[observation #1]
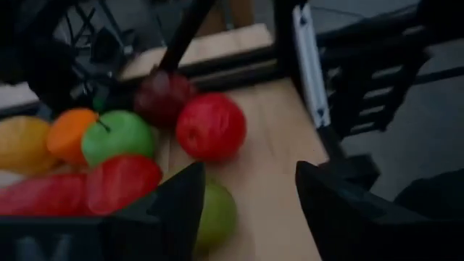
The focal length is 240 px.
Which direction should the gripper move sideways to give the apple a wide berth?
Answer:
Right
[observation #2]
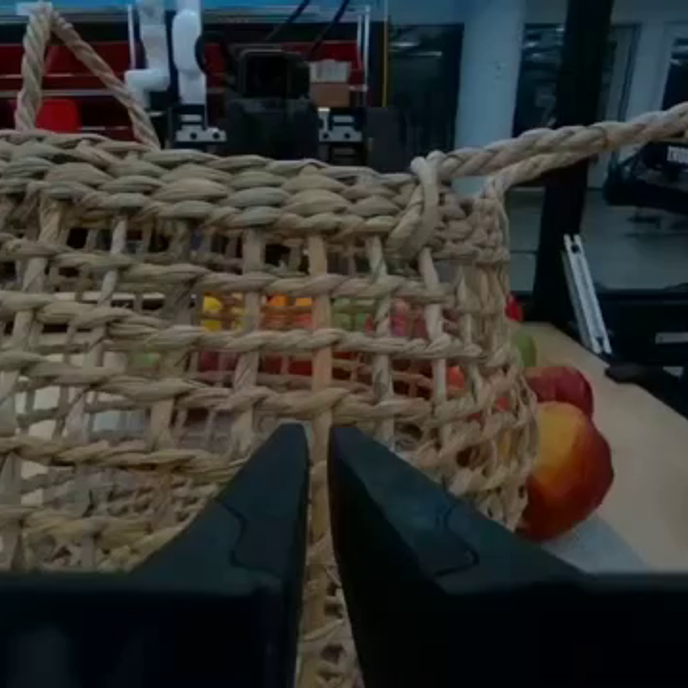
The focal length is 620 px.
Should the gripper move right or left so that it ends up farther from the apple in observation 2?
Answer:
Left
